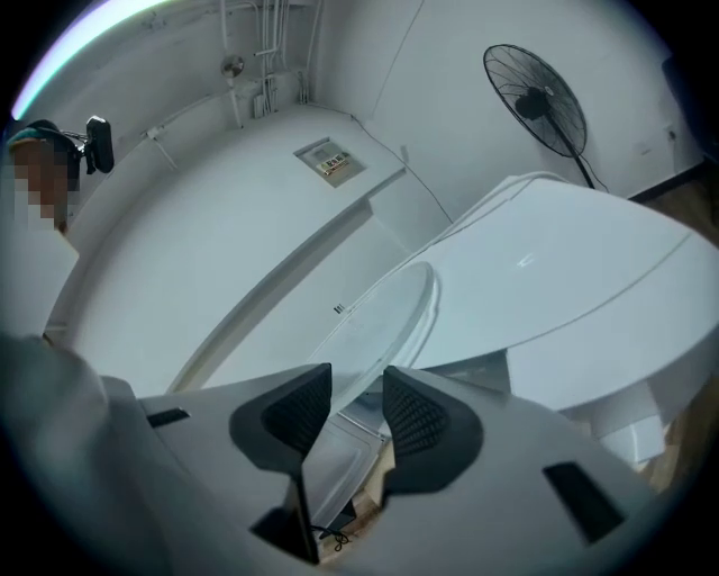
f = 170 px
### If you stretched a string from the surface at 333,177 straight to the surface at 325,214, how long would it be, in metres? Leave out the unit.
0.41

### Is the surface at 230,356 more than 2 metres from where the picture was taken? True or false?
false

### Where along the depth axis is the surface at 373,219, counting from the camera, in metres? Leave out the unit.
1.45

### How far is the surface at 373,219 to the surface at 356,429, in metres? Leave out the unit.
1.45

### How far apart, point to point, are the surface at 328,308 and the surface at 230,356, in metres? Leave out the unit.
0.78

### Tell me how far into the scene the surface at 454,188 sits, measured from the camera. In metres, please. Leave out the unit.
1.37

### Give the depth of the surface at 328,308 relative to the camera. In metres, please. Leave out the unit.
1.21

